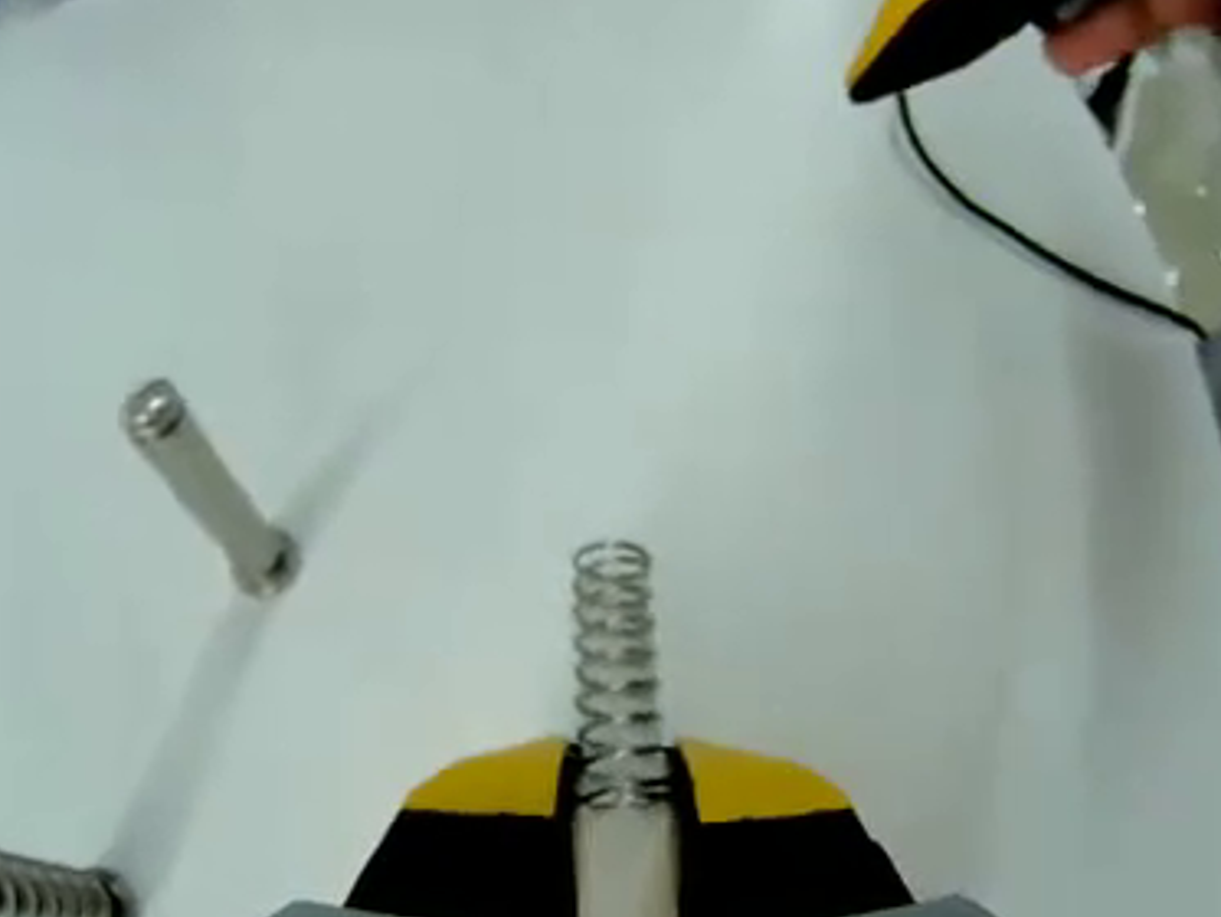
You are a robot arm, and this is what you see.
**Taking the metal pin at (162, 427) as the fixed target, in which direction, right or left, must the spring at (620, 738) travel within the frame?**
left

**On screen, must the metal pin move down or up to reach the spring?**
down

**Fingers open to 30 mm. Is the spring too wide for them? Write 1 for yes and 0 for no.**
0

